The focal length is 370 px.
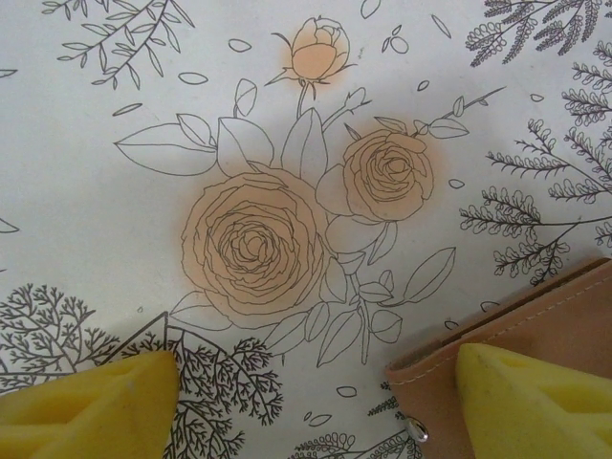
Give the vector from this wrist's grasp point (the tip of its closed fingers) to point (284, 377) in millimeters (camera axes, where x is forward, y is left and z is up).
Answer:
(5, 8, -5)

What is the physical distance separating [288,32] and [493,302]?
3.80 inches

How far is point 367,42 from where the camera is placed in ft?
0.348

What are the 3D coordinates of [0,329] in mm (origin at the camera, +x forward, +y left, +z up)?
(91, 76, -25)

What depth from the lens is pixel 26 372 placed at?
9.1 cm

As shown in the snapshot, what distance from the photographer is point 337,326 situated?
10.1cm

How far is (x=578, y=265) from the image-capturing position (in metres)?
0.111

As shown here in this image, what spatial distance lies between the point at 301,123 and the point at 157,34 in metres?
0.045

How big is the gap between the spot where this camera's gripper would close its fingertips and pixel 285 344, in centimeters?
1.1

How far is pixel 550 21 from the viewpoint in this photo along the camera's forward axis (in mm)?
114

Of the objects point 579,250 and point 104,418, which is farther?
point 579,250

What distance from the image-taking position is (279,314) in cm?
9.9

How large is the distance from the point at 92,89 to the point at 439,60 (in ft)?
0.316

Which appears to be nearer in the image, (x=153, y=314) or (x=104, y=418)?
(x=104, y=418)

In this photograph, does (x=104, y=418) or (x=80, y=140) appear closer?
(x=104, y=418)

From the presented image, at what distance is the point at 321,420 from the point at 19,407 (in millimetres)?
67

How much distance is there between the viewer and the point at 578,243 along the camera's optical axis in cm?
11.1

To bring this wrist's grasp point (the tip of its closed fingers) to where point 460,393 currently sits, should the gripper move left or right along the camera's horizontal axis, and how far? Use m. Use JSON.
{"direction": "right", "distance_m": 0.036}

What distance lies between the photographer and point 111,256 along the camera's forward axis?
3.74 inches

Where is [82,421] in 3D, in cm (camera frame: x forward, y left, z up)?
(6.1, 3.7, -3.1)

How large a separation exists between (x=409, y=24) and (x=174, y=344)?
11.1cm

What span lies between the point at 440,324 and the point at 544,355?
0.088ft

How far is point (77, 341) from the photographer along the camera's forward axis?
0.305ft

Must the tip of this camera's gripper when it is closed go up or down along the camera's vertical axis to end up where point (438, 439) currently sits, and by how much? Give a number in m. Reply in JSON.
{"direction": "down", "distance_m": 0.021}

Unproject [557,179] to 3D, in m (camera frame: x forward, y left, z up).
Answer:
(0.111, -0.075, 0.015)
